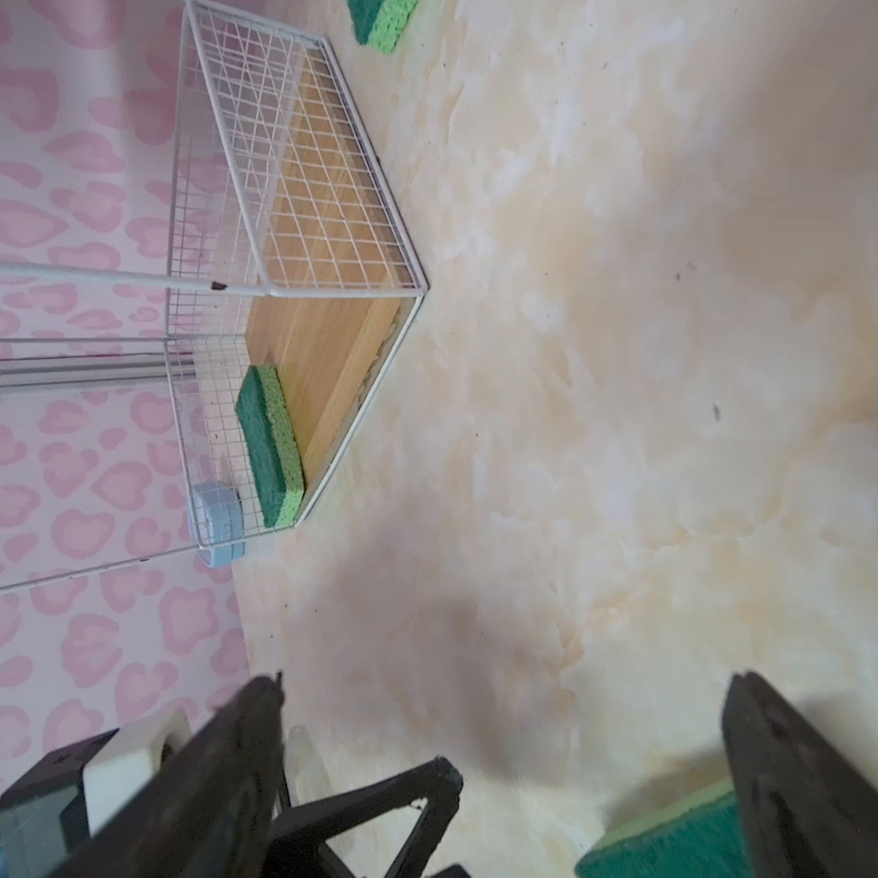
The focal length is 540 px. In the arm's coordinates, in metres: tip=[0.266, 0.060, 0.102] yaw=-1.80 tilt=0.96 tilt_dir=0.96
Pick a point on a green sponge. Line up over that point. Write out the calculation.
Green sponge: at (260, 402)
Where the gripper would land: (775, 558)
Offset right in the image: about -0.406 m
Offset up in the image: about -0.011 m (measured parallel to the ground, though from here the point appears above the landing spot)
Image right, in the arm's axes = (cos(yaw), sin(yaw)) = (cos(-1.80), sin(-1.80)) = (-0.227, -0.974)
Image up, in the arm's axes = (-sin(yaw), cos(yaw)) = (0.974, -0.227)
Move = offset right * image right + offset up * image up = -0.406 * (-0.227, -0.974) + (-0.011) * (0.974, -0.227) = (0.081, 0.398) m
Target = tip + move = (0.266, 0.060) + (0.081, 0.398) = (0.347, 0.458) m
Distance to move = sqrt(0.081^2 + 0.398^2) = 0.406 m
Lined up to begin with (within 0.02 m)? 0.406 >= 0.02, so no
